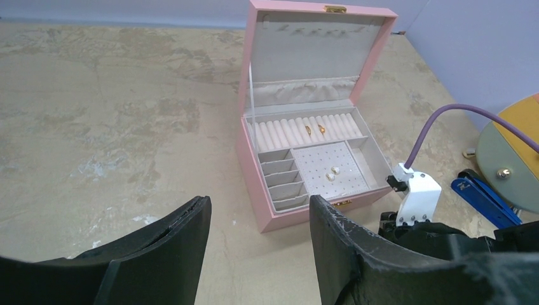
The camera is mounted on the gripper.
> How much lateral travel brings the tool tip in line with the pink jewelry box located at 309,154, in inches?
It's 2.6 inches to the right.
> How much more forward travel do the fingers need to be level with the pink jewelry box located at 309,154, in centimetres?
22.1 centimetres.
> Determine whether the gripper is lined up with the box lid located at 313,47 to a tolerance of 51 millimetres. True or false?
false
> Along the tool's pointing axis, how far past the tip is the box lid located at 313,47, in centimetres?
31.3 centimetres along the approach axis.
